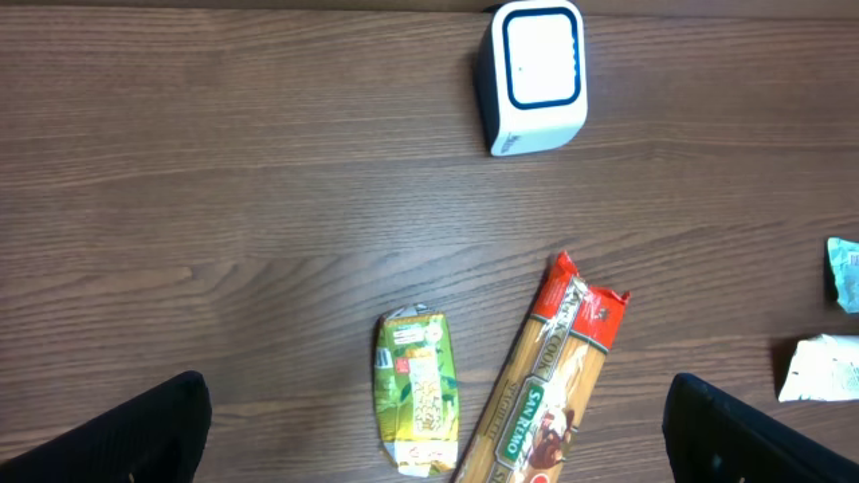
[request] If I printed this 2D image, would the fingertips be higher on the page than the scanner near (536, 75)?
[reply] No.
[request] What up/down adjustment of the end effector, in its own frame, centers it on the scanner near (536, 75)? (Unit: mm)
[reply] Shift 35 millimetres up.
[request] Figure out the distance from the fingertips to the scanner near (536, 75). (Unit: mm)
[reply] Close to 360 millimetres.
